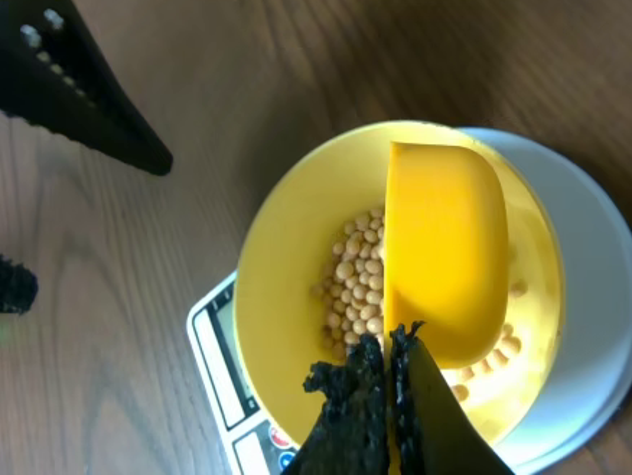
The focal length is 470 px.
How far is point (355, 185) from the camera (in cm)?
19.2
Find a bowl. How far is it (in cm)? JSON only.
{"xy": [331, 188], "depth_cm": 19.1}
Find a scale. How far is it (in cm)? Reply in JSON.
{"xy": [600, 350], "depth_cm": 16.6}
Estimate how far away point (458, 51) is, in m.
0.27
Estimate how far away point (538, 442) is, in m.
0.17
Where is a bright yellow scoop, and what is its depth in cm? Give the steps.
Position in the image: (446, 267)
Edge pixels: (446, 146), (446, 367)
Apparent span = 367 − 146 = 221 px
True span ≈ 5.7 cm
Depth = focal length × true span / apparent span = 470 × 5.7 / 221 = 12.1 cm
